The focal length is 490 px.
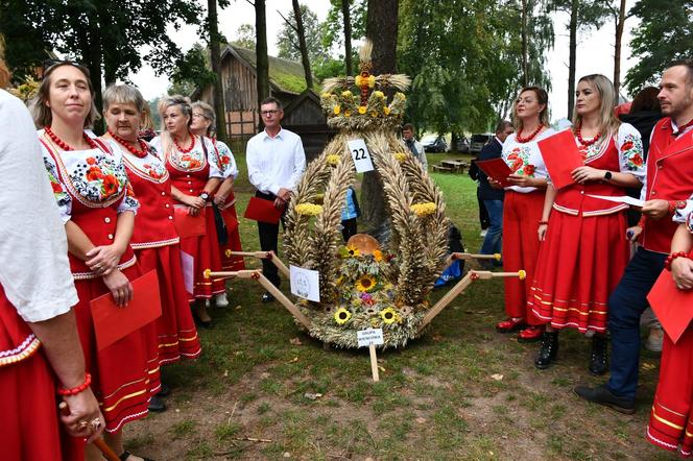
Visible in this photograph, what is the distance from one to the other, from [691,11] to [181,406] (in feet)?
69.8

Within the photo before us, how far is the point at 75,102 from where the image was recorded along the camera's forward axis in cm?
213

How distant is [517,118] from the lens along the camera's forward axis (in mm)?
4180

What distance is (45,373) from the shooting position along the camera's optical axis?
4.17 ft

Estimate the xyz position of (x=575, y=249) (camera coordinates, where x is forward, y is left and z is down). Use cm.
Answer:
(346, -161, 14)

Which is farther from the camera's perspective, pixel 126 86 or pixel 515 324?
pixel 515 324

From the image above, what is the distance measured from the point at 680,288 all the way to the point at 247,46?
5792 cm

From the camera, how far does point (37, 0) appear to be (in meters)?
8.97

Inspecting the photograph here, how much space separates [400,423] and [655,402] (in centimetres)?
137

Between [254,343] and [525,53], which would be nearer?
[254,343]

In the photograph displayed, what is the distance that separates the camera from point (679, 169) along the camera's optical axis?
2516mm

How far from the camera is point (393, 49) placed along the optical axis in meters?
7.23

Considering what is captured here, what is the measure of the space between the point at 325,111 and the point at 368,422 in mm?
2495

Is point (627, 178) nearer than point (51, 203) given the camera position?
No

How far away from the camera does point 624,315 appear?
2.95 metres

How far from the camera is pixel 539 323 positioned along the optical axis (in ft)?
12.4

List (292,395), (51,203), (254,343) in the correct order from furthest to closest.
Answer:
(254,343)
(292,395)
(51,203)

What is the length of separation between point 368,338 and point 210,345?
4.65ft

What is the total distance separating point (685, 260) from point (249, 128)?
30648 millimetres

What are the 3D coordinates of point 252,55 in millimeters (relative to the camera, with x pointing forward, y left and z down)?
(31953, 6120, -11327)

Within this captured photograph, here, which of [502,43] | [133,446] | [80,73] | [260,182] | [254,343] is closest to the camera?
[80,73]

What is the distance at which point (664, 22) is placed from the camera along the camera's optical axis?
17953mm

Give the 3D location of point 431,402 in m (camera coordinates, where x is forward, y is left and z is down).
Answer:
(3.26, -0.56, 1.13)
